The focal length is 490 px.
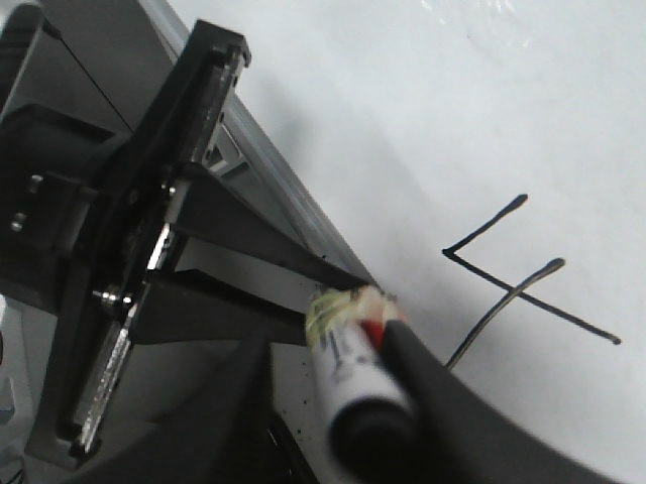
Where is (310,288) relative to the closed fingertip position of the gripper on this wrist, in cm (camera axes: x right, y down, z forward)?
(-0.7, -1.0, 7.1)

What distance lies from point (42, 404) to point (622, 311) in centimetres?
20.4

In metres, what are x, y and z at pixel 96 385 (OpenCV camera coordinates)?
(-0.081, 0.054, 0.174)

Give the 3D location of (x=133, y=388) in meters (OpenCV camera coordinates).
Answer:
(-0.033, 0.027, 0.084)

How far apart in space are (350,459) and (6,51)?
0.158m

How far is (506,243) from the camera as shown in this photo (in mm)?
208

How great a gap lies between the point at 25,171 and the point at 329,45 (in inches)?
6.30

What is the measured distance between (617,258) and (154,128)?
169 millimetres

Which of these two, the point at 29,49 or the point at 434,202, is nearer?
the point at 29,49

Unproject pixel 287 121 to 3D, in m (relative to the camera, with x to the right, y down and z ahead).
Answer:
(-0.023, -0.064, 0.287)

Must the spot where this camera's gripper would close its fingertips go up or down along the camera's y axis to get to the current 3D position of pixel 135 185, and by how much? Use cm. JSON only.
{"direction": "up", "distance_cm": 4.7}

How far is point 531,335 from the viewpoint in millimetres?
206

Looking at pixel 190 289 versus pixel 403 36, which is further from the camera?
pixel 403 36

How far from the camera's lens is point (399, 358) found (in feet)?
0.339

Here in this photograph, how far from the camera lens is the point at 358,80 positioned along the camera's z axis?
248 mm

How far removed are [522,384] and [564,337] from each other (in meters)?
0.127

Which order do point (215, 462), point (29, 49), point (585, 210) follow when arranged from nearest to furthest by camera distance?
point (215, 462), point (29, 49), point (585, 210)

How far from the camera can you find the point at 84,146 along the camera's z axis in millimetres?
164

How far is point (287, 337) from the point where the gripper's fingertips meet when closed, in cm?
6.0

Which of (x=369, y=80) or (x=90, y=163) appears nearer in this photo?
(x=90, y=163)

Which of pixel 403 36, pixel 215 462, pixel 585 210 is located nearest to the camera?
pixel 215 462

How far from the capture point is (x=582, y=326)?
0.192 m

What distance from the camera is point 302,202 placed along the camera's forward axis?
281mm

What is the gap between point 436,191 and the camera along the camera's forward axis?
22.6 cm

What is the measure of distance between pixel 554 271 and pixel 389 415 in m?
0.135

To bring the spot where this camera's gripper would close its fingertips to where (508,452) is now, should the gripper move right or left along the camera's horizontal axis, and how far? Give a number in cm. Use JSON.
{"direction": "right", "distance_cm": 3.1}

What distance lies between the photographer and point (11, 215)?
15.6 cm
